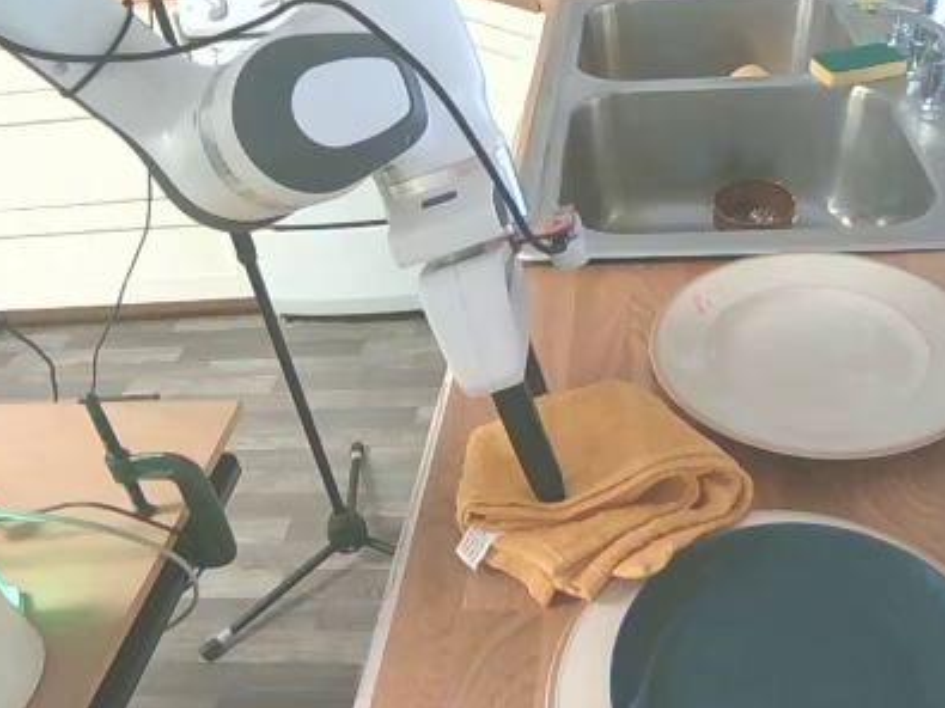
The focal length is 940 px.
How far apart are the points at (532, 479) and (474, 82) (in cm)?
24.7
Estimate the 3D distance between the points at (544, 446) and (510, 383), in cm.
4.9
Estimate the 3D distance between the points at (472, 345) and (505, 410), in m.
0.067
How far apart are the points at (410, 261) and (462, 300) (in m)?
0.037
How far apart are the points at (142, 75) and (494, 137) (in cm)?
21.1
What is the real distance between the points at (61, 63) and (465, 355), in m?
0.280
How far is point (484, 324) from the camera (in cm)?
51.4
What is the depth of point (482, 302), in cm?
51.4
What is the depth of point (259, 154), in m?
0.483
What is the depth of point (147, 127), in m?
0.560
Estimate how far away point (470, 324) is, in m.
0.515
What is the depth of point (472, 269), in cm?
51.8
